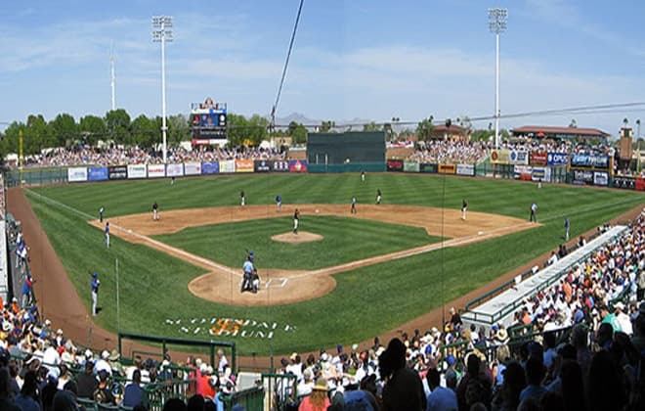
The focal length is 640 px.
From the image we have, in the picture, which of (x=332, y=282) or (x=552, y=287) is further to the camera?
(x=332, y=282)

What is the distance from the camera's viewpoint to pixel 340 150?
76.0 m

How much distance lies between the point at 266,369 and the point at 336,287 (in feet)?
25.9

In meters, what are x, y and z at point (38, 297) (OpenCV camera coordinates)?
(-10.32, 3.36, 23.19)

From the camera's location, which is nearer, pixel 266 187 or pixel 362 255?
pixel 362 255

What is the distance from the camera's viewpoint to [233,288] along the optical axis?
923 inches

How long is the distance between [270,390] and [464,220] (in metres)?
30.3

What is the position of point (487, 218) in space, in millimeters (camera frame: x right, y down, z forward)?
(10243, 821, 39688)

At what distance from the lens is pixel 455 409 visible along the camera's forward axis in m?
5.66

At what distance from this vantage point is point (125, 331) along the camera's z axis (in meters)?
19.3

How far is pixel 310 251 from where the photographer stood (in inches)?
1184

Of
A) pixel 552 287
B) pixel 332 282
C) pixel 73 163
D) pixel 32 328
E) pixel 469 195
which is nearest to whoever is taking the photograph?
pixel 32 328

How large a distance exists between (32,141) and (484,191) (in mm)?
56632

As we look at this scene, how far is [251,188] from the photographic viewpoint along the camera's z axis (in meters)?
58.6

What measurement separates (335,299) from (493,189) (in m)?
35.8

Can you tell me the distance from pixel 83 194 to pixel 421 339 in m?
44.9

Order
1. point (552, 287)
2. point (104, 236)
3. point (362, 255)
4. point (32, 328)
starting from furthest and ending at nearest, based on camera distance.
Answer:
point (104, 236), point (362, 255), point (552, 287), point (32, 328)

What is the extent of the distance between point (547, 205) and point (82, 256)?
102 ft

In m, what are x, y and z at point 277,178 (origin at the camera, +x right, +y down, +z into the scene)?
(-4.83, -2.85, 67.75)

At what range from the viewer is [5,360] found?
8609 mm

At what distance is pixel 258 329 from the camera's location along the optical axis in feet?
63.9

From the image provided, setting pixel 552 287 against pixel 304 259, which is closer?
pixel 552 287

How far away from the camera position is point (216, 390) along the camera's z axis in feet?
31.2
